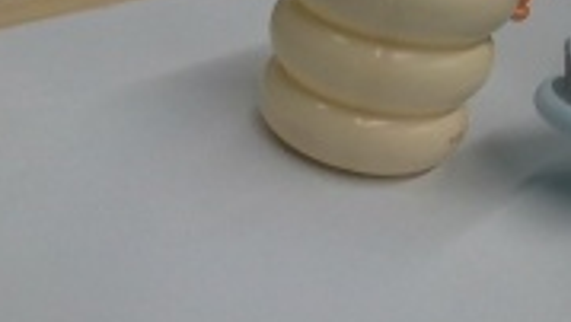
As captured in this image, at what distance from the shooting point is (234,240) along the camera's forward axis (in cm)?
27.7

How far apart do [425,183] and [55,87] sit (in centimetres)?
19.1

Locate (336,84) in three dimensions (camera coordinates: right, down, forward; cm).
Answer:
(2.1, -3.2, 30.8)

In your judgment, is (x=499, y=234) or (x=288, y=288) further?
(x=499, y=234)

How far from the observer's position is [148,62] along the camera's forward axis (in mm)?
394

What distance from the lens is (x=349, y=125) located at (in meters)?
0.316

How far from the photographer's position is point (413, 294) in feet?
0.889

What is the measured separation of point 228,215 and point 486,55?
133 mm

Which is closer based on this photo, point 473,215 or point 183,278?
point 183,278

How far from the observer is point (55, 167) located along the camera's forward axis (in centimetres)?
29.4

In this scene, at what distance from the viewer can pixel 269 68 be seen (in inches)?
13.36

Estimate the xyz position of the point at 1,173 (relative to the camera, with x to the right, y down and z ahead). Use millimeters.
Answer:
(-120, 5, 281)

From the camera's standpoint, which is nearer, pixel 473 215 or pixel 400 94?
pixel 400 94

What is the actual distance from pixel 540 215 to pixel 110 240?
0.658ft

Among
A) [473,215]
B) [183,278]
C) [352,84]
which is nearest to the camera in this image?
[183,278]

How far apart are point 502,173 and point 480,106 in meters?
0.073

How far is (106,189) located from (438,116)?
0.494ft

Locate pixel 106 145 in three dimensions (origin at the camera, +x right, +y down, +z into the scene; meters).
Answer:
(-0.083, -0.007, 0.316)

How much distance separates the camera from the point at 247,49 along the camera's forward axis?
0.435 metres

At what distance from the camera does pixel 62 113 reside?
0.331 metres

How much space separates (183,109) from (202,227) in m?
0.097

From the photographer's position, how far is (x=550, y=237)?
0.325 m

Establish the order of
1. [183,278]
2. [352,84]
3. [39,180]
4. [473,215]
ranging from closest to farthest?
[183,278] < [39,180] < [352,84] < [473,215]
